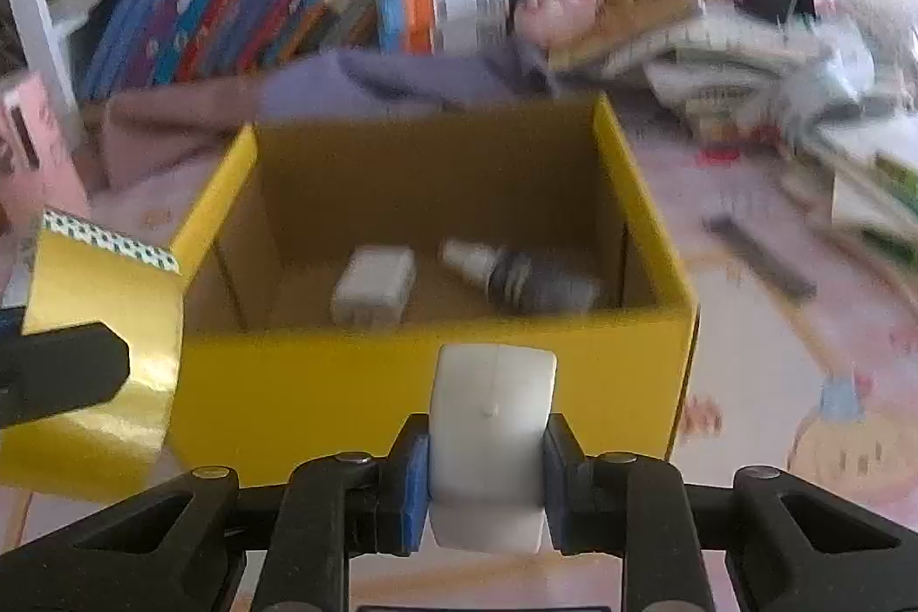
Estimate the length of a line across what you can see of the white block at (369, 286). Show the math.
Actual size ≈ 5.0 cm
Opposite edges: (336, 285), (412, 288)
Size in the image = √((412 − 336)² + (288 − 285)²) = 76 px
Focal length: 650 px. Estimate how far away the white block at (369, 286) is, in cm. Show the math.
Distance from the camera = focal length × actual size / size in the image = 650 × 5.0 / 76 = 42.8 cm
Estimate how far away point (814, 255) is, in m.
0.45
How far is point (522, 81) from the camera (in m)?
0.69
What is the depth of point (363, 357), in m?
0.25
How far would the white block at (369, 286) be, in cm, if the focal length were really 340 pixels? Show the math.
Distance from the camera = focal length × actual size / size in the image = 340 × 5.0 / 76 = 22.4 cm
